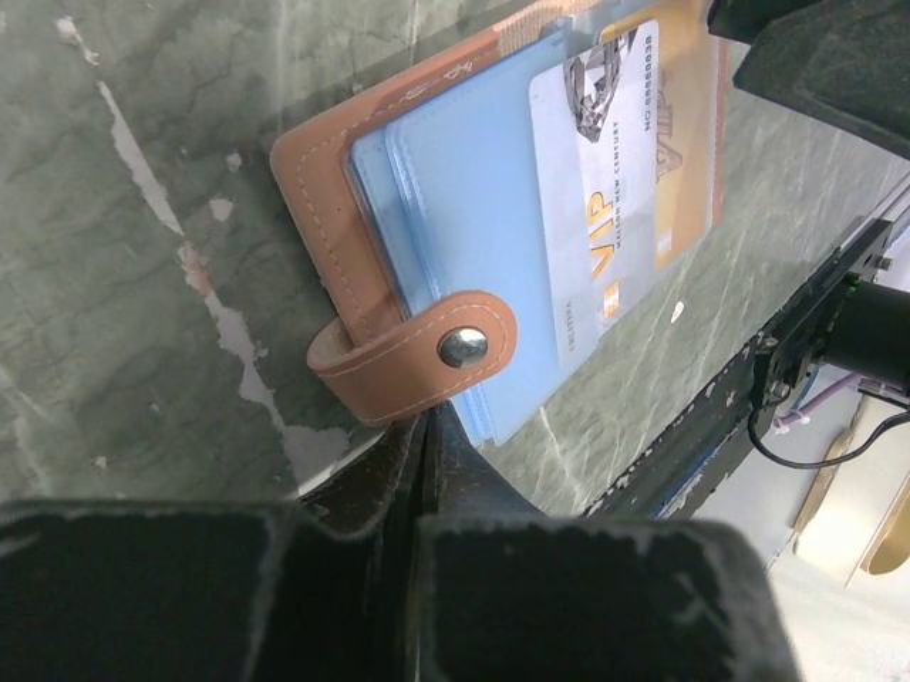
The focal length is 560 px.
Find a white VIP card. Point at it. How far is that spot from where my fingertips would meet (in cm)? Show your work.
Where the fingertips would meet: pixel (458, 414), depth ≈ 14.9 cm
White VIP card: pixel (592, 103), depth ≈ 13.9 cm
Forward = object depth - fingertip depth = 13.9 - 14.9 = -1.0 cm
Right of the fingertips ≈ 3.3 cm
Down from the fingertips ≈ -7.9 cm
Straight-line distance = √(forward² + right² + down²) = √((-1.0)² + 3.3² + (-7.9)²) = 8.6 cm
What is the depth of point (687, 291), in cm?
24.6
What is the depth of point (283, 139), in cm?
9.8
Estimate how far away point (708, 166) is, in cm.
19.5
